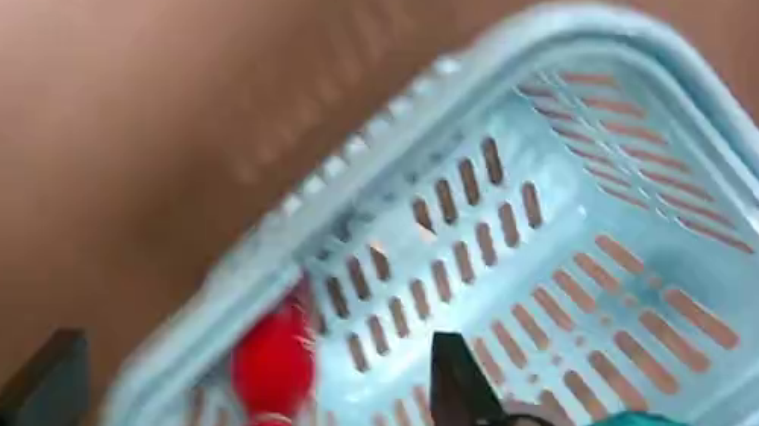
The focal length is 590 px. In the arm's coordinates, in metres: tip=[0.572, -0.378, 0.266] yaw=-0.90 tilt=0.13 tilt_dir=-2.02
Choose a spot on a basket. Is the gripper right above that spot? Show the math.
Basket: pixel (559, 200)
Where the gripper would land: (267, 134)
Gap right in the picture ≈ 0.210 m
Gap up in the picture ≈ -0.051 m
Picture right, in the arm's axes = (cos(yaw), sin(yaw)) = (cos(-0.90), sin(-0.90)) = (0.622, -0.783)
Picture up, in the arm's axes = (-sin(yaw), cos(yaw)) = (0.783, 0.622)
Move = gap right · picture right + gap up · picture up = 0.210 · (0.622, -0.783) + (-0.051) · (0.783, 0.622) = (0.091, -0.196) m
Goal = tip + move = (0.572, -0.378) + (0.091, -0.196) = (0.663, -0.574) m
Length of the move = √(0.091² + (-0.196)²) = 0.216 m
Lined up (within 0.02 m)? 0.216 ≥ 0.02, so no
